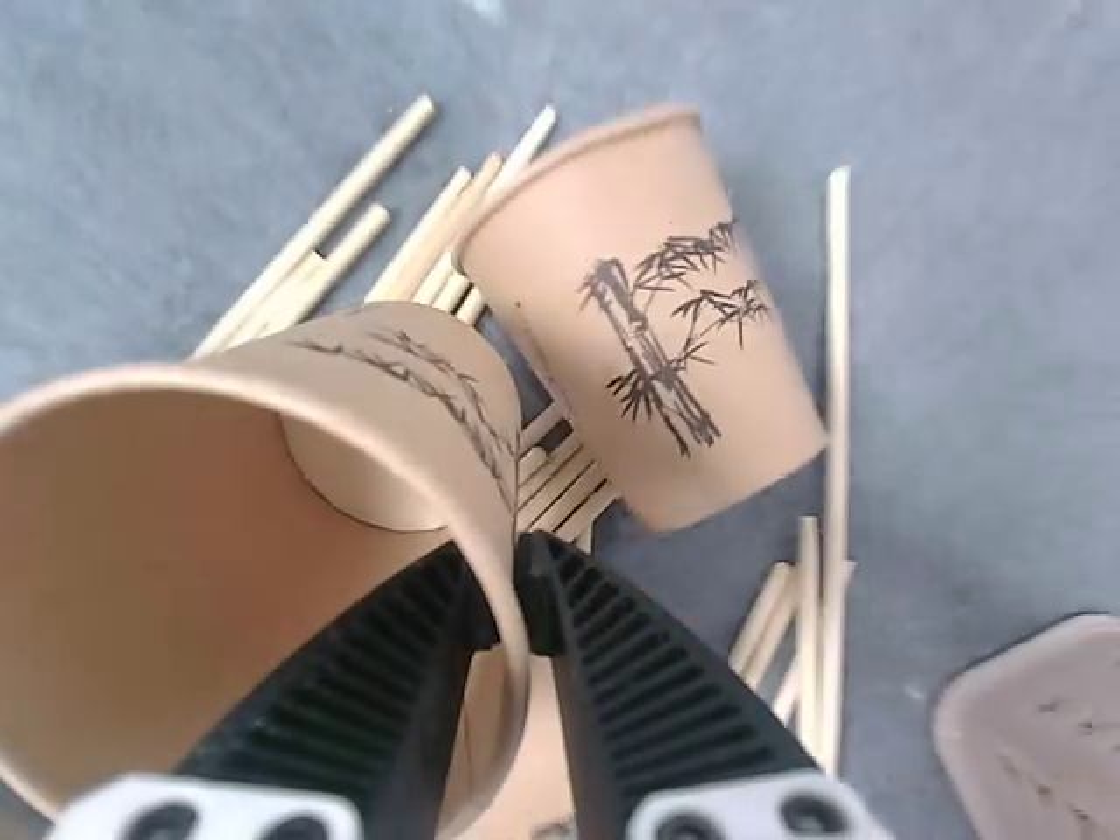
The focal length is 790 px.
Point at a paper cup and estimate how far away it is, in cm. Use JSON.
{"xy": [608, 261], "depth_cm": 17.7}
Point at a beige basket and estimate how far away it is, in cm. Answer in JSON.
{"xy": [1028, 725], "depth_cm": 21.8}
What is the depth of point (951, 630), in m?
0.25
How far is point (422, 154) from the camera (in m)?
0.25
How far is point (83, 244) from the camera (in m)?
0.25
